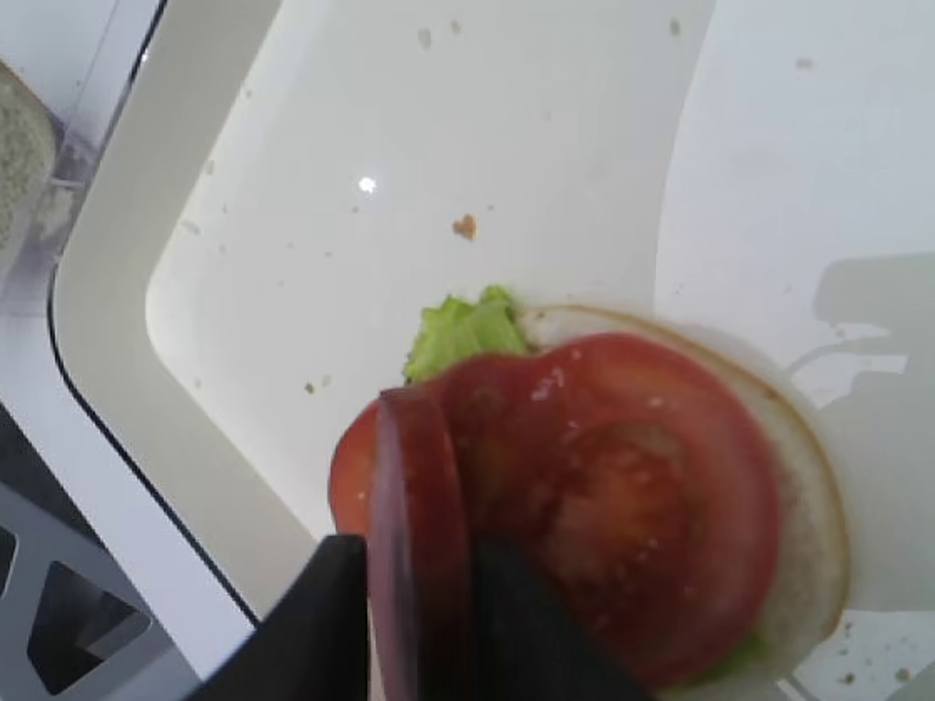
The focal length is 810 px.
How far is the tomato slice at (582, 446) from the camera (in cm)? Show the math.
Actual span ≈ 6.5 cm
Endpoints: (479, 358), (762, 601)
Apparent span = √((762 - 479)² + (601 - 358)²) = 373 px
Depth = focal length · actual span / apparent span = 810 · 6.5 / 373 = 14.1 cm
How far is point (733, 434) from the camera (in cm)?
13.2
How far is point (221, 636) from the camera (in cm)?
23.7
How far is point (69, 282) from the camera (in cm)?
22.1
